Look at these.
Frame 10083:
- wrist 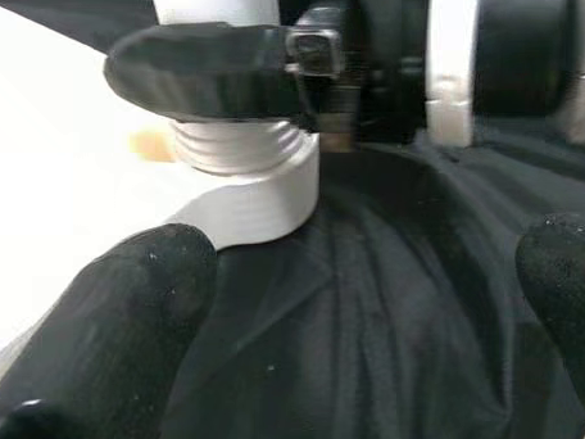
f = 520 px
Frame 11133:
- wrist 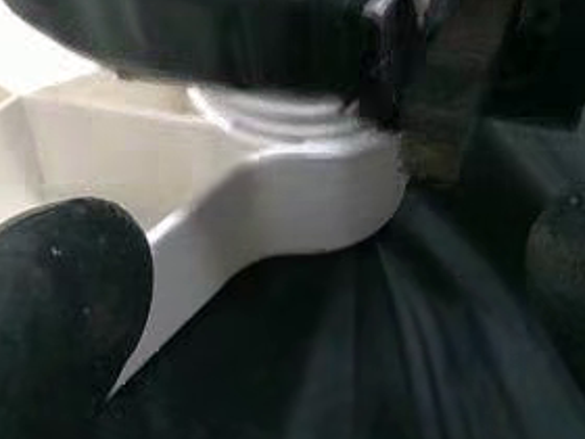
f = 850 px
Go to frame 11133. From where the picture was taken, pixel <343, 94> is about 4.5 in away.
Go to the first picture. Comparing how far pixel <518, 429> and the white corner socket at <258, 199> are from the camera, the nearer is pixel <518, 429>.
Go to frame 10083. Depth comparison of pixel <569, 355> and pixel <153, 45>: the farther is pixel <153, 45>.
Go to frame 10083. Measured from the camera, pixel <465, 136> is 4.8 in away.
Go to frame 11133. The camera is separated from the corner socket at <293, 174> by 7.0 in.
